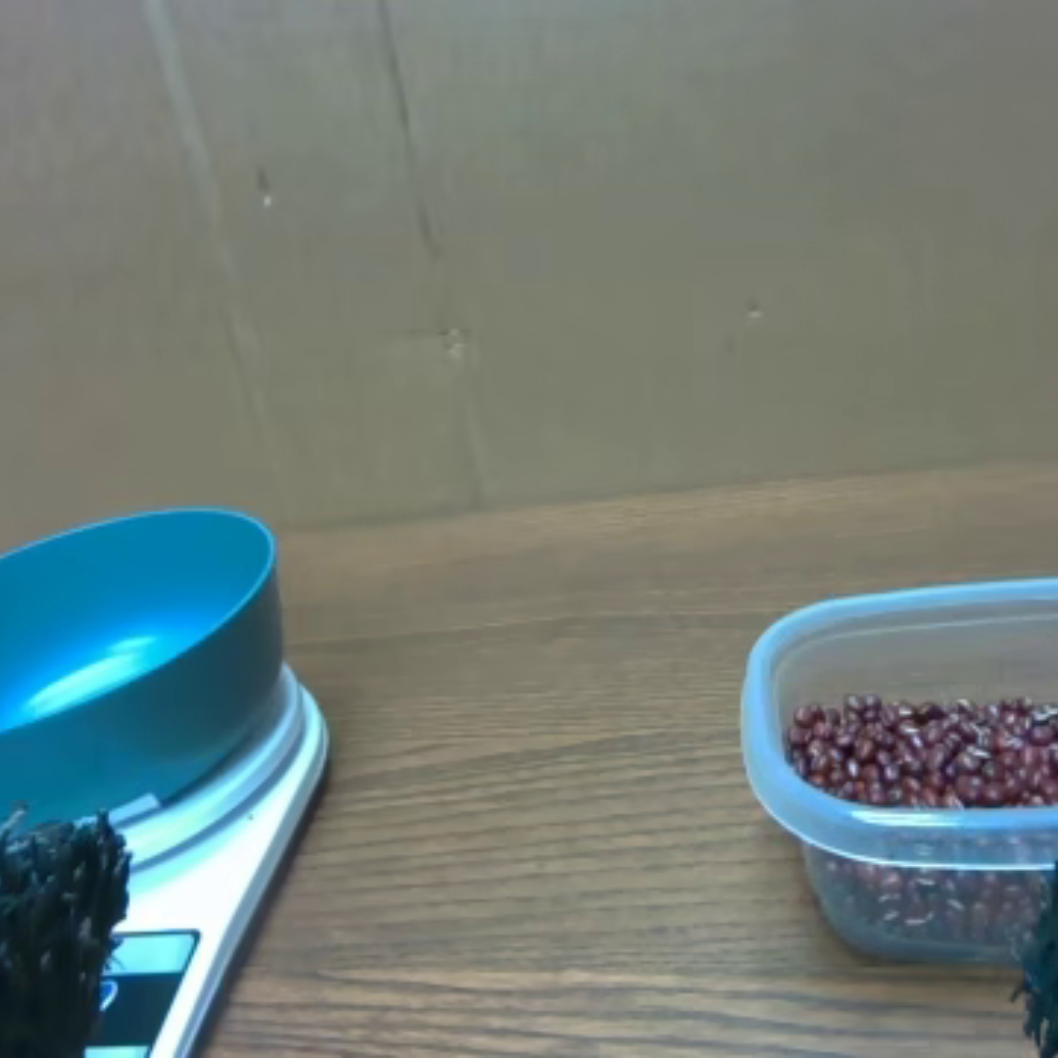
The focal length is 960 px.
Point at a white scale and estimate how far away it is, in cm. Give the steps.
Position in the image: (210, 839)
Edge pixels: (120, 831), (263, 899)
Size in pixels = sqrt((263 - 120)^2 + (899 - 831)^2) = 158 px
True size ≈ 5.8 cm
Depth = focal length * true size / size in pixels = 960 * 5.8 / 158 = 35.2 cm
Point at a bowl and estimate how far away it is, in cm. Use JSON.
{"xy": [124, 648], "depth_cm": 44.2}
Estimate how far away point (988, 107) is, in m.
0.52
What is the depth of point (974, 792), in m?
0.28
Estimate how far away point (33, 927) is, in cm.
8.1
